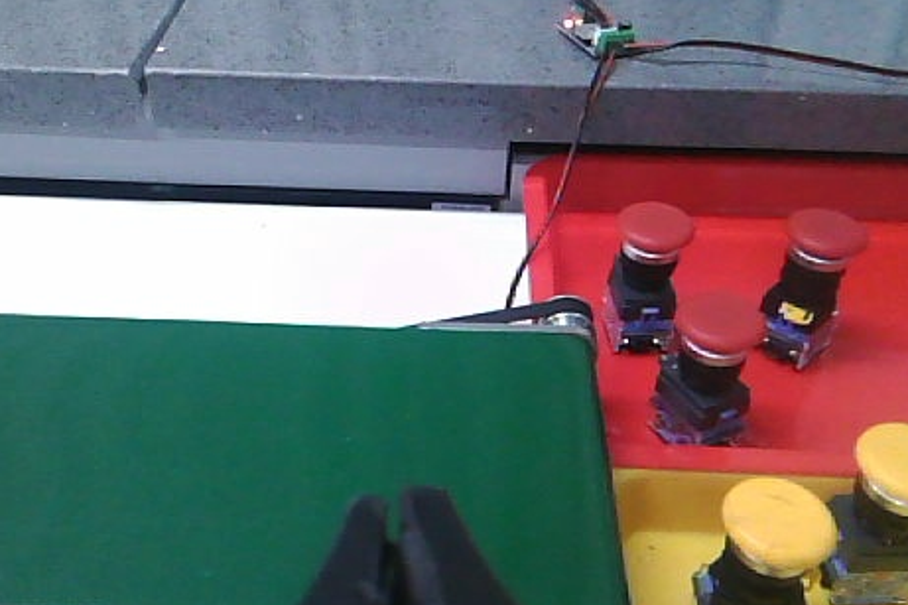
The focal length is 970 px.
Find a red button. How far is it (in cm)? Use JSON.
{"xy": [824, 233], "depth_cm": 46.5}
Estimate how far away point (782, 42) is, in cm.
59.1
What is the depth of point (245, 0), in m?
0.644
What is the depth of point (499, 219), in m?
0.614
